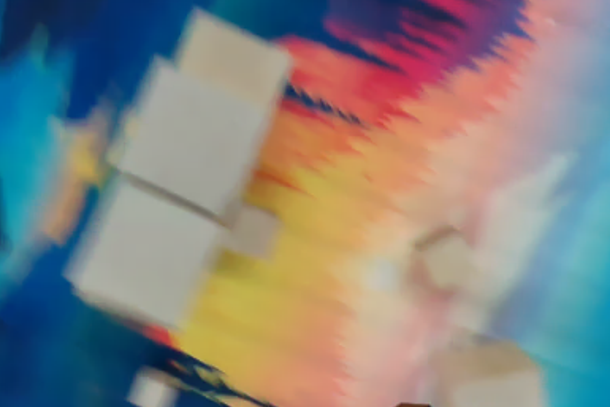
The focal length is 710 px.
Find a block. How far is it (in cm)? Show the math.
Pixel: (148, 246)
Edges: (87, 230), (196, 284)
Size in the image = sqrt((196 - 87)**2 + (284 - 230)**2) = 122 px
True size ~ 6.0 cm
Distance from the camera = focal length * true size / size in the image = 710 * 6.0 / 122 = 34.9 cm
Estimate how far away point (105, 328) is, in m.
0.485
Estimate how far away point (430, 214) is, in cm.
49.2
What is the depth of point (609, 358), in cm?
52.4
